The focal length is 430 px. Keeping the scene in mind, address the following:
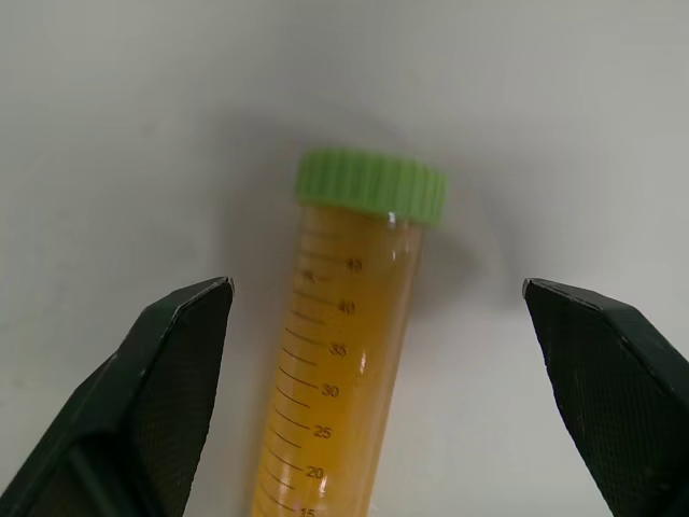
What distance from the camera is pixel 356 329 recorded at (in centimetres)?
9.5

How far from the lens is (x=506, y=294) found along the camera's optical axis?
115 mm

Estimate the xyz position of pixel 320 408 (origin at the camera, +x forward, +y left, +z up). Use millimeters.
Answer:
(96, 4, -35)

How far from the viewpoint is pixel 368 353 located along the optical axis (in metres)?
0.096

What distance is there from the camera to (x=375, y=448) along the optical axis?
0.110 metres

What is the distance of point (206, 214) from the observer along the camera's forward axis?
0.398ft

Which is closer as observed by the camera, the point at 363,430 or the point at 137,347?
the point at 137,347

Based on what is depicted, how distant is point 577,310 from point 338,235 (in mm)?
51

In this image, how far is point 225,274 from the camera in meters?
0.120

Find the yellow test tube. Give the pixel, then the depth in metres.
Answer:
[345, 357], 0.095 metres

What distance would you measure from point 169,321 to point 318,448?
50 mm

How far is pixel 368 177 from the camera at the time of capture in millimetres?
94

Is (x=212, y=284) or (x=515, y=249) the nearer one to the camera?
(x=212, y=284)

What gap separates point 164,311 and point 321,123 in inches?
2.76

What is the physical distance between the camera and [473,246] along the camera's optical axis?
116 millimetres

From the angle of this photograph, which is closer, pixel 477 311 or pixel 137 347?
pixel 137 347

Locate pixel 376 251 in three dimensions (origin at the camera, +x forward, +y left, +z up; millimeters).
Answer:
(99, -9, 1)
